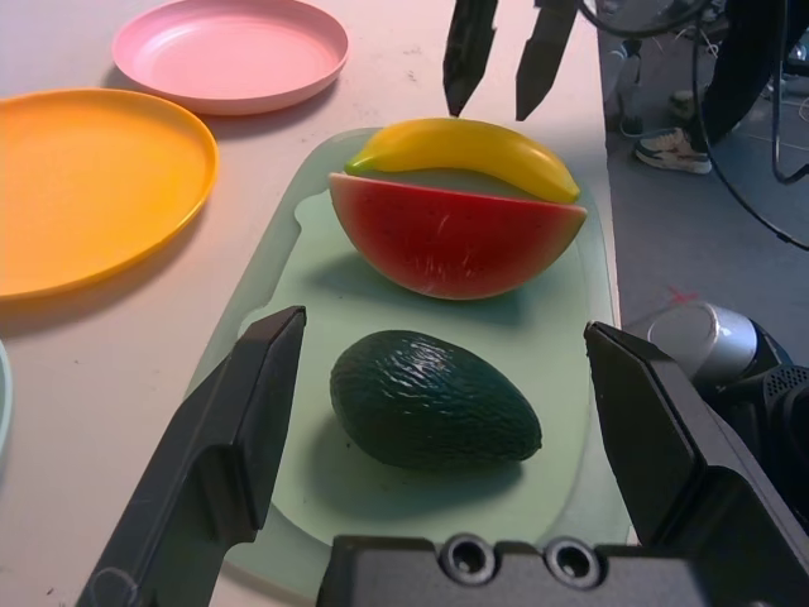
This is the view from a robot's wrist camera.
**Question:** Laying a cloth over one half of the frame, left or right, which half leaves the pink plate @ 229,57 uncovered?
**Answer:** Right.

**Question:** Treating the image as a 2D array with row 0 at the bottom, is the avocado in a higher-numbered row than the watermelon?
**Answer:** No.

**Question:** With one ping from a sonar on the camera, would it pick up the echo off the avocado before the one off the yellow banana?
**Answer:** Yes.

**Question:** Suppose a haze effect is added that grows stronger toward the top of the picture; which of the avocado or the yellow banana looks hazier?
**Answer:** The yellow banana.

